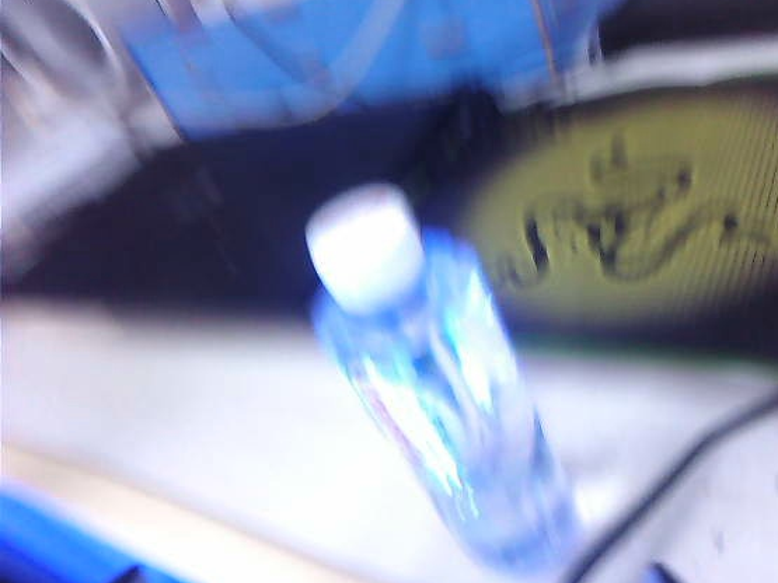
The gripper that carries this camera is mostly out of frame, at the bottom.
The fingertips would draw even with the white cap after a forward move of 10.0 centimeters.
The in-plane displacement between the gripper axis and the white cap amounts to 1.9 centimeters left and 0.8 centimeters up.
